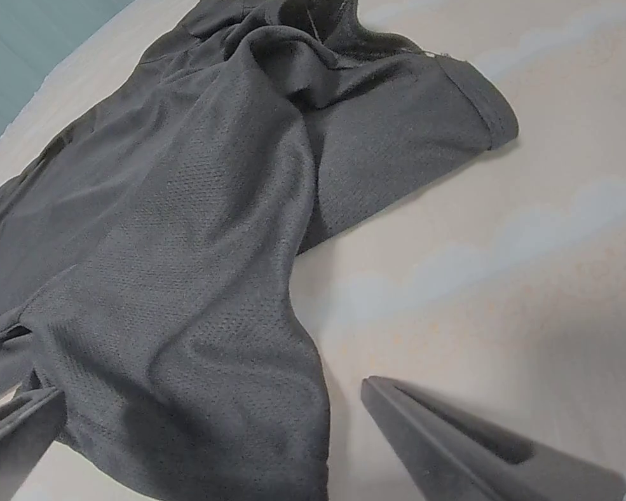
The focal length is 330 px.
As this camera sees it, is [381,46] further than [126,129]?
No

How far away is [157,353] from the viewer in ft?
0.333

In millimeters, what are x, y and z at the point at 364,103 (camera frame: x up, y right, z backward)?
(65, 26, -144)

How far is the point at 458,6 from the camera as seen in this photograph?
15.6 cm

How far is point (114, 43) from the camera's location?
0.511 metres

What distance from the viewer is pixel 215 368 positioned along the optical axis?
0.332 feet

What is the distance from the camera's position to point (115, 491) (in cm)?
9.0

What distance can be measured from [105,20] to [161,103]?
1601 mm

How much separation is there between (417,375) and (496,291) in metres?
0.031

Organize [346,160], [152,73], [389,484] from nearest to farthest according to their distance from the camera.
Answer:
1. [389,484]
2. [346,160]
3. [152,73]

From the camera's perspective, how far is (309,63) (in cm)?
14.2

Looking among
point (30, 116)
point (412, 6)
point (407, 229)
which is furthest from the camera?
point (30, 116)

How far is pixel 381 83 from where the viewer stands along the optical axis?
147 millimetres

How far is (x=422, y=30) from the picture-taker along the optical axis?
15.7 centimetres

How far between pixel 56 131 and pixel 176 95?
31.1cm

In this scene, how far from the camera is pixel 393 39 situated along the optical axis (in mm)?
145

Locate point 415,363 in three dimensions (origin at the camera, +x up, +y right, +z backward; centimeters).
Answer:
(-3.0, 2.8, -8.9)

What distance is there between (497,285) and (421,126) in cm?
6.8

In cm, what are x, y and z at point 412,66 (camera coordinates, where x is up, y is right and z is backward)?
(8.2, 5.0, -14.3)

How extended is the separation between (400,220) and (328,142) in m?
0.050

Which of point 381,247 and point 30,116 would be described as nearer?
point 381,247

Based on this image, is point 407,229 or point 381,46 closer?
point 407,229

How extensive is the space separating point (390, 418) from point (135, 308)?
92 millimetres
